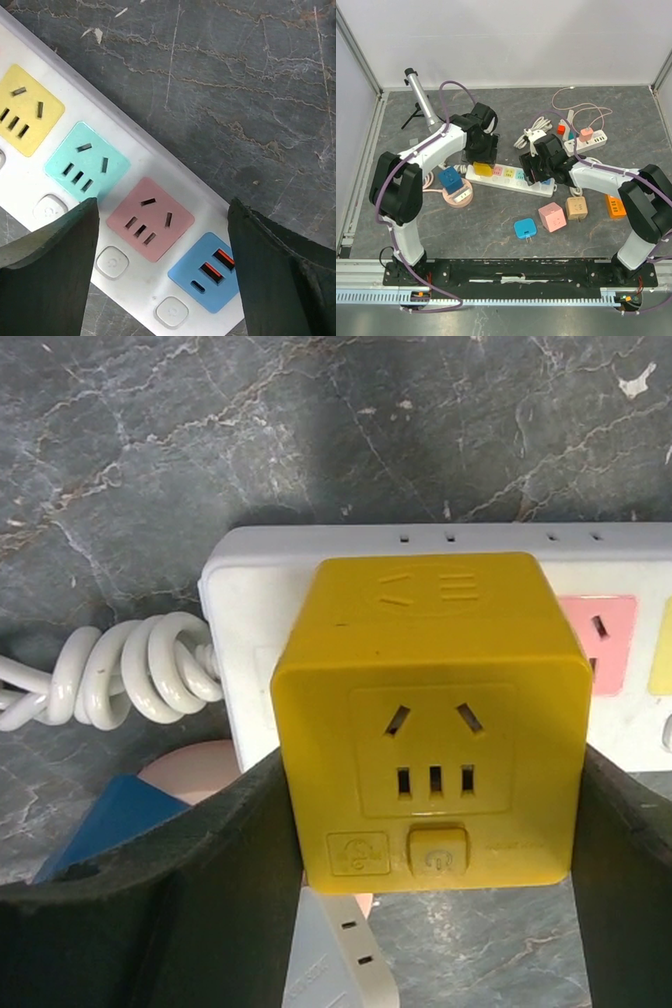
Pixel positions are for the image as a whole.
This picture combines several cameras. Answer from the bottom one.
(1) How far off is the point at x=381, y=871 from whoever took this picture (centimetres)?
Solution: About 12.8cm.
(2) Do you think the point at x=432, y=432 or the point at x=461, y=660 is closer to the camera?
Solution: Closer: the point at x=461, y=660
(3) What distance is the point at x=269, y=512 from the camera at (centimetres)?
Solution: 18.6cm.
(4) Depth of the point at x=396, y=377 from the viewer (centimetres)?
Solution: Close to 16.4cm.
(5) From the camera's point of view, which is nearer: the point at x=344, y=976 or the point at x=640, y=663?
Solution: the point at x=640, y=663
